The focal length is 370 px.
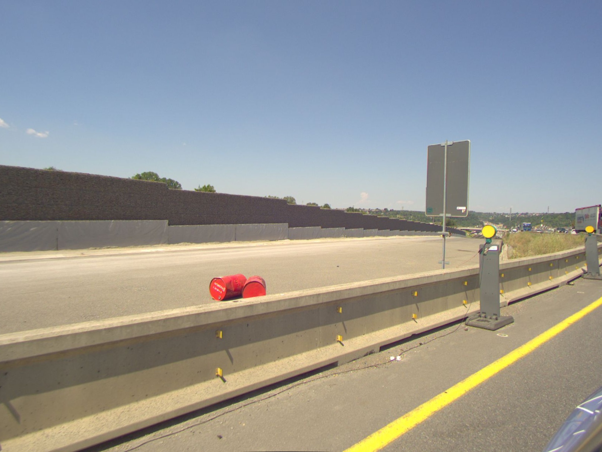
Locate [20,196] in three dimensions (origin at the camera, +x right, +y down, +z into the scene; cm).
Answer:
(-1640, -165, 2127)

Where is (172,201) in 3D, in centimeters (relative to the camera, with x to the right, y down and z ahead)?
(-1097, -198, 3139)

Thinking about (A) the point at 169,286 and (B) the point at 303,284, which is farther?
(B) the point at 303,284

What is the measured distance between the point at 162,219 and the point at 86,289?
20.9 metres

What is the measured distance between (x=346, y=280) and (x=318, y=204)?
43.9m

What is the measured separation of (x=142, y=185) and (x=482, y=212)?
25054 mm

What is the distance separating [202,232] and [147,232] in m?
6.19

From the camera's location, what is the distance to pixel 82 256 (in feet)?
62.4

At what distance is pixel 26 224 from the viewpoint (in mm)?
21450

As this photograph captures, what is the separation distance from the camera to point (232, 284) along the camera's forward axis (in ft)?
31.4

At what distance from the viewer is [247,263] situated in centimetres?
1778

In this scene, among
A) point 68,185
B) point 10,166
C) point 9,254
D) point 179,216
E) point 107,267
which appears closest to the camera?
point 107,267

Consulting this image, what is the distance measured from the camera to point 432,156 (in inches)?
434

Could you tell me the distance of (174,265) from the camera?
16089 mm

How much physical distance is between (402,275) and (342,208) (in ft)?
164

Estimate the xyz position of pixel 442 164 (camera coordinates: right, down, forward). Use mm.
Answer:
(4026, -1685, 10783)

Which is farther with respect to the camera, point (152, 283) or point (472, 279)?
point (152, 283)

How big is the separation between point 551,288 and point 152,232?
1069 inches

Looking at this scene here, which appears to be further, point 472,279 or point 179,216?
point 179,216

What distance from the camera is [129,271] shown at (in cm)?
1388

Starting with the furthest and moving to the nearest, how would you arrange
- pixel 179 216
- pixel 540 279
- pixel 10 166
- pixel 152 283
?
pixel 179 216 → pixel 10 166 → pixel 152 283 → pixel 540 279

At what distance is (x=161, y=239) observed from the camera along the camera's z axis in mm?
30262

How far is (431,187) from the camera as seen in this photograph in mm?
11063
